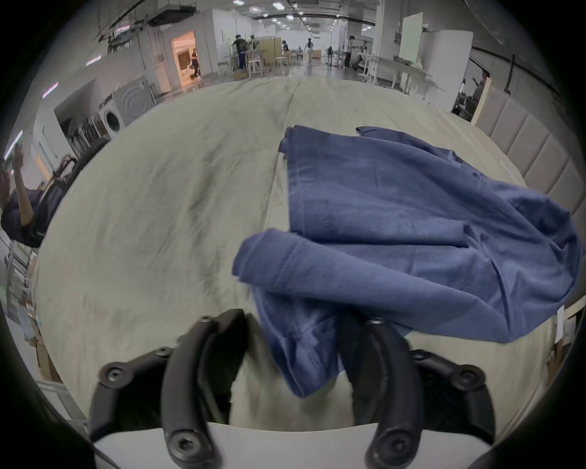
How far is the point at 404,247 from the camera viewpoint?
0.151 meters

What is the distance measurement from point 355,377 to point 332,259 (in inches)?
3.24

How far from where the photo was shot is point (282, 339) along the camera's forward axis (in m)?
0.117

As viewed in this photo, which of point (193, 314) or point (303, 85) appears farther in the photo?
point (303, 85)

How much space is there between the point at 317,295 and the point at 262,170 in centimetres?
13.4

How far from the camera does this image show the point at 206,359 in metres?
0.064

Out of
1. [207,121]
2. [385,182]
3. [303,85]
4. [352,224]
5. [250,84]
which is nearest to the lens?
[352,224]

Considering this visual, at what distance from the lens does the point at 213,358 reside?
0.071 metres

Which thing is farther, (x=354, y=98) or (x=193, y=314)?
(x=354, y=98)

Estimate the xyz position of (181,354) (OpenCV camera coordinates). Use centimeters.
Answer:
(-5.5, 5.9, 6.1)

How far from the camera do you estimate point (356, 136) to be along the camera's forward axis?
218mm

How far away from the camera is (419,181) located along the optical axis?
192 mm

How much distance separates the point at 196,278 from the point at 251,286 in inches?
1.75

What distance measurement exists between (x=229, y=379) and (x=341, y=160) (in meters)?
0.248

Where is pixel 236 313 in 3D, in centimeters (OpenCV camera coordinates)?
(-4.3, 6.0, 12.1)

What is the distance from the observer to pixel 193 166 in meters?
0.187

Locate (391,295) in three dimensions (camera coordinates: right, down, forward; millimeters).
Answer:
(65, 40, 99)

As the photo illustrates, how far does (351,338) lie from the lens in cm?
10.0

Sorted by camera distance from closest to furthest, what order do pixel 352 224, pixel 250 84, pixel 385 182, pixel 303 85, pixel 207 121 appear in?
pixel 352 224 → pixel 385 182 → pixel 207 121 → pixel 303 85 → pixel 250 84

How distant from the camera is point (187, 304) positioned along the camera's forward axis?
0.106 m

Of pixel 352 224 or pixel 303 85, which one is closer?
pixel 352 224

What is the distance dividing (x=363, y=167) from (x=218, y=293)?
0.213 m

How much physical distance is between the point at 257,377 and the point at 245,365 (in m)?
0.028
